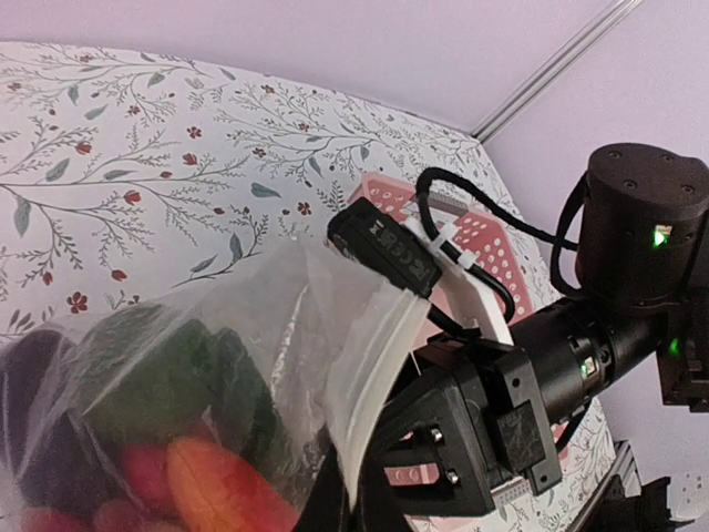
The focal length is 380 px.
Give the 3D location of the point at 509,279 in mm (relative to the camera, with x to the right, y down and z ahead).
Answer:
(183, 22, 413)

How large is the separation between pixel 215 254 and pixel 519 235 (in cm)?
53.7

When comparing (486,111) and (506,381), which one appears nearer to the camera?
(506,381)

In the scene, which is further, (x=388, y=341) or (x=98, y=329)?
(x=98, y=329)

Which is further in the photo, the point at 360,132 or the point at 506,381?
the point at 360,132

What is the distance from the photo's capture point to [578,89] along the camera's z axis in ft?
2.04

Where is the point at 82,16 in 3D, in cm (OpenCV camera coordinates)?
(-30.9, -28.2, 29.5)

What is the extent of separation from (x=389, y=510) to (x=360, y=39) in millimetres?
564

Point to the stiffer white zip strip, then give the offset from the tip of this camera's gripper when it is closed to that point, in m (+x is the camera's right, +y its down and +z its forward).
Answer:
[370, 366], offset (0.004, -0.027, -0.007)

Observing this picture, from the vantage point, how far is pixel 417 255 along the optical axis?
15.4 centimetres

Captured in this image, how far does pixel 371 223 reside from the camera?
156 millimetres

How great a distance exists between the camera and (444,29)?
0.51m

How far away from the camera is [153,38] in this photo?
0.37m

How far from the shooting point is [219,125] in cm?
37.8

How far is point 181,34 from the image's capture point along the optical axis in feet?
1.25

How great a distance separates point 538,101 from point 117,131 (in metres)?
0.78

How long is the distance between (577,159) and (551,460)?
701 millimetres

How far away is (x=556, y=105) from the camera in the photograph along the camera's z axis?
2.187 ft
